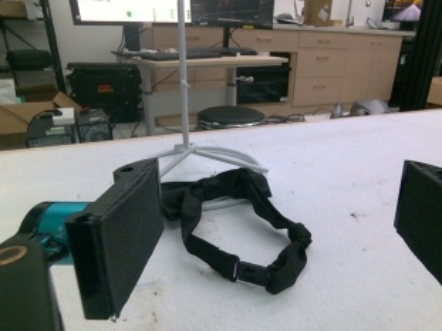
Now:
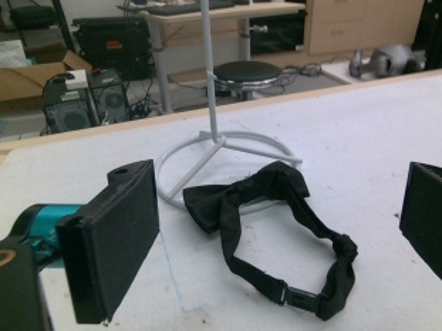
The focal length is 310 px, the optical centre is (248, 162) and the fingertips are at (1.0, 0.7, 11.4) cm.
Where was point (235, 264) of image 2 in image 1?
[191, 244]
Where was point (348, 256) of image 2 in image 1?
[302, 241]
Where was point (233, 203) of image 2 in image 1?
[196, 196]
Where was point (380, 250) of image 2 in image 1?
[334, 241]
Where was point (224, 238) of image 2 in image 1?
[184, 223]
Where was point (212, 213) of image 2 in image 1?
[175, 203]
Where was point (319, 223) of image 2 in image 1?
[276, 213]
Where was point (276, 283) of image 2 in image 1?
[228, 257]
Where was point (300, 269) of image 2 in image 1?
[256, 253]
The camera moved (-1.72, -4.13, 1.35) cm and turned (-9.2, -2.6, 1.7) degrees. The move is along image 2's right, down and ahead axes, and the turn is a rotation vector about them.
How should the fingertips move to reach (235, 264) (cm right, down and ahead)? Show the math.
Match in image 1: (191, 244)
Lens distortion: small
With the camera's turn undone = (191, 244) rotated by (9.2, 2.6, -1.7) degrees = (209, 193)
Parallax in y = 193 - 264 = -71 px
Pixels from centre = 193 - 162 = 31 px
Depth = (focal length × move down - pixels from centre × move ahead) / parallax = (310 × (-4.13) - 31 × 1.35) / (-71) = (-1280.3 - 41.85) / (-71) = -1322.15 / (-71) = 18.6 cm
Right of the camera = (x - centre x) × depth / focal length = (235 - 248) × 18.6 / 310 = -0.8 cm
Down from the camera = (y - centre y) × depth / focal length = (264 - 162) × 18.6 / 310 = 6.1 cm
From the fingertips = (right, down, depth) - fingertips = (-0.8, 6.1, 18.6) - (1.0, 0.7, 11.4) = (-1.8, 5.4, 7.2) cm
Between the fingers? no
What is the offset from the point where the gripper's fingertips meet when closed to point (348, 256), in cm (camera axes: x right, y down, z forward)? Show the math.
Match in image 1: (302, 241)
Lens distortion: small
With the camera's turn undone = (302, 241) rotated by (9.2, 2.6, -1.7) degrees = (317, 188)
Parallax in y = 188 - 256 = -68 px
Pixels from centre = 188 - 162 = 26 px
Depth = (focal length × move down - pixels from centre × move ahead) / parallax = (310 × (-4.13) - 26 × 1.35) / (-68) = (-1280.3 - 35.1) / (-68) = -1315.4 / (-68) = 19.3 cm
Right of the camera = (x - centre x) × depth / focal length = (348 - 248) × 19.3 / 310 = 6.2 cm
Down from the camera = (y - centre y) × depth / focal length = (256 - 162) × 19.3 / 310 = 5.9 cm
From the fingertips = (right, down, depth) - fingertips = (6.2, 5.9, 19.3) - (1.0, 0.7, 11.4) = (5.2, 5.2, 7.9) cm
Between the fingers? no
